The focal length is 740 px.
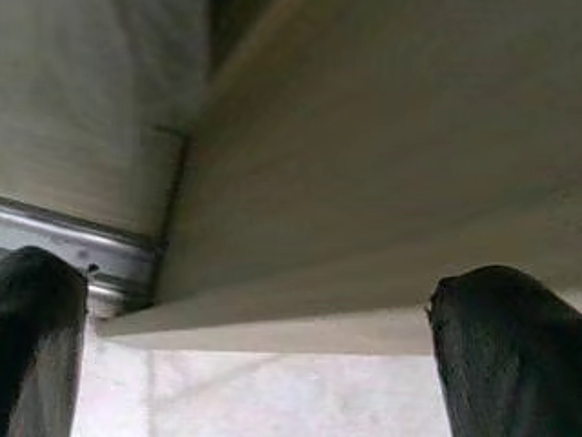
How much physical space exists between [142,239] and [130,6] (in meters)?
0.252

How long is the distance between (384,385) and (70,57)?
0.506 m

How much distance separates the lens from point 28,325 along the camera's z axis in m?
0.072

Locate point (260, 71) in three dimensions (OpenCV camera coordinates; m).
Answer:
(-0.016, -0.074, 0.381)

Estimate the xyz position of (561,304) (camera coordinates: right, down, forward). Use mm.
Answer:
(30, 10, 86)

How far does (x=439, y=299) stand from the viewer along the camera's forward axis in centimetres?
10.6

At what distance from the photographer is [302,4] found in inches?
13.41

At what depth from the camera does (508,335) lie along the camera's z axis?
8.3 centimetres

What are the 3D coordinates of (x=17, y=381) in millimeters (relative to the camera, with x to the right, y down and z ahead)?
(-25, 15, 64)

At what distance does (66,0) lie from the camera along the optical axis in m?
0.307

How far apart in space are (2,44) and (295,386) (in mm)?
476

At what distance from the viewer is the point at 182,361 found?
66.3 centimetres

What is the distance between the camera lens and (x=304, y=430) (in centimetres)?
70.4

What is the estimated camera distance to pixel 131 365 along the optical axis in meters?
0.648

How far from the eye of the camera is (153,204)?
55.9cm

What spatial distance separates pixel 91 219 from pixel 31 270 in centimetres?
47.4
